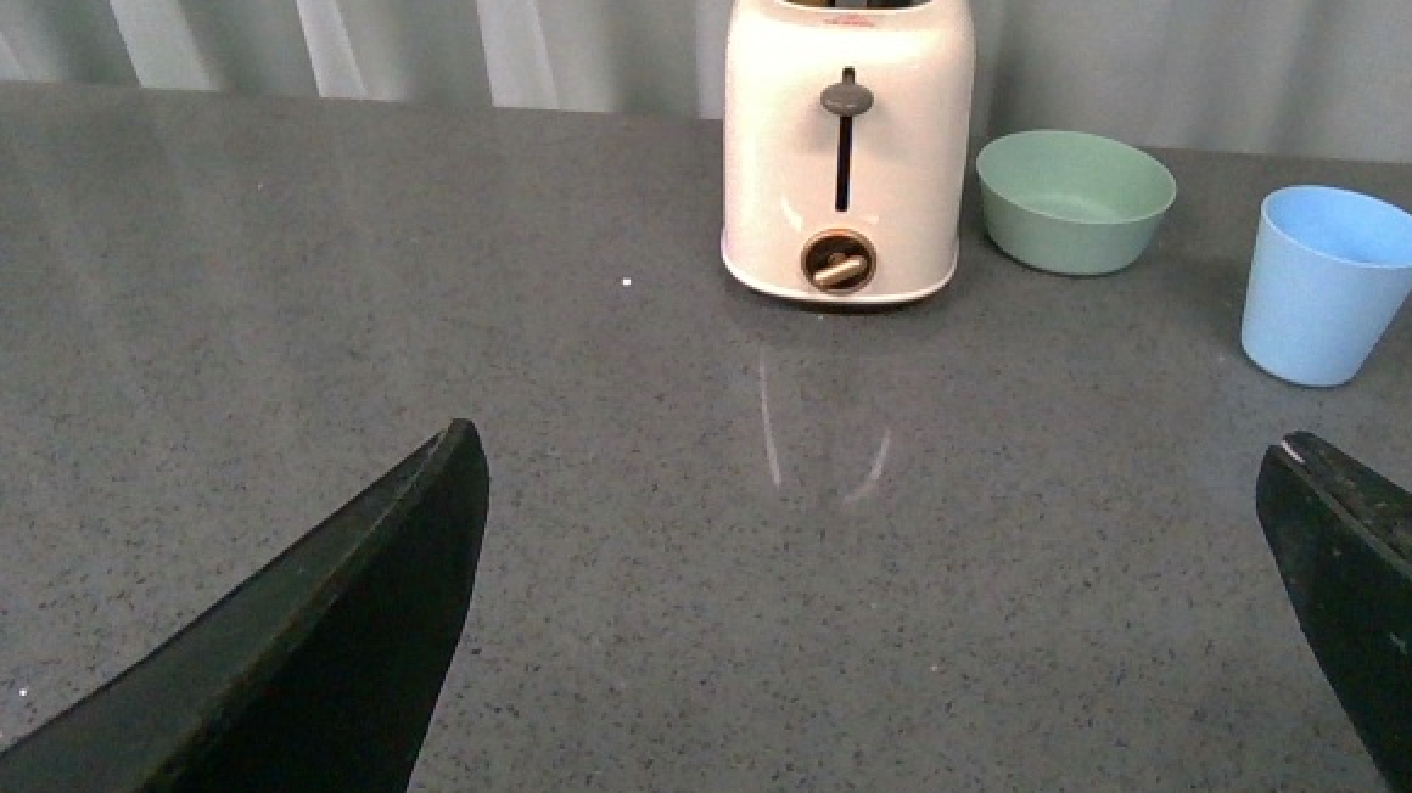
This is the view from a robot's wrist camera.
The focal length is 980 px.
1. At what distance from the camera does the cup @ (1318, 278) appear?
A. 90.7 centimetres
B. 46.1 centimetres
B
